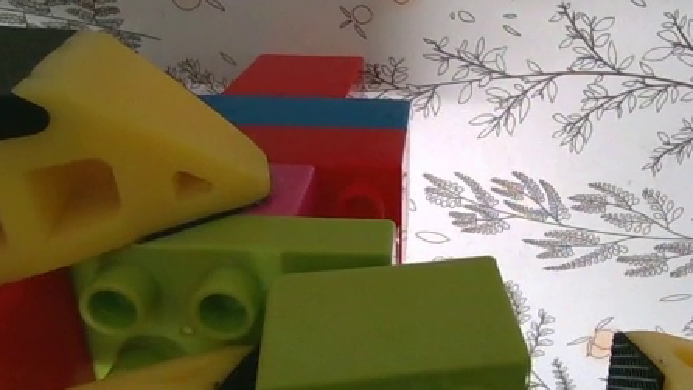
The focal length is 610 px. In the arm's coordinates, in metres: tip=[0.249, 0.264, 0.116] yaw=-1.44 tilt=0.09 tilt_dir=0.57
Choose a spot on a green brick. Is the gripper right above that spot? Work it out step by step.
Green brick: at (395, 369)
Spot straight below the gripper: (436, 362)
Gap right in the image ≈ -0.004 m
Gap up in the image ≈ 0.014 m
Image right, in the arm's axes = (cos(yaw), sin(yaw)) = (cos(-1.44), sin(-1.44)) = (0.130, -0.991)
Image up, in the arm's axes = (-sin(yaw), cos(yaw)) = (0.991, 0.130)
Move = gap right × image right + gap up × image up = -0.004 × (0.130, -0.991) + 0.014 × (0.991, 0.130) = (0.013, 0.006) m
Target = tip + move = (0.249, 0.264) + (0.013, 0.006) = (0.262, 0.270) m
Length of the move = √(0.013² + 0.006²) = 0.014 m
Lined up (within 0.02 m)? 0.014 < 0.02, so yes
